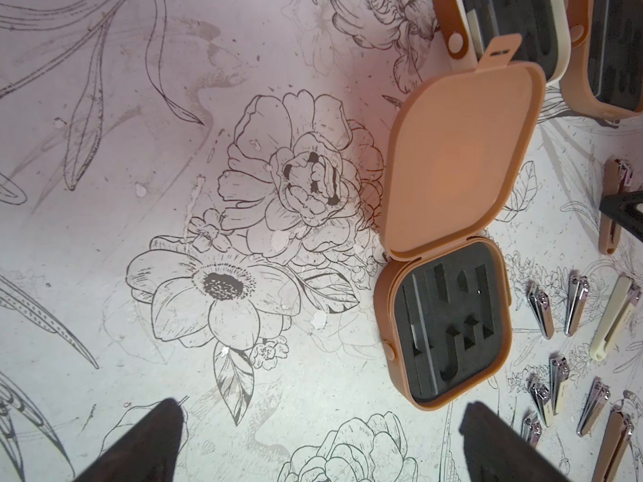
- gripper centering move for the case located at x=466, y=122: 8 centimeters right, 6 centimeters up
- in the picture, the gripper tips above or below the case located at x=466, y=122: below
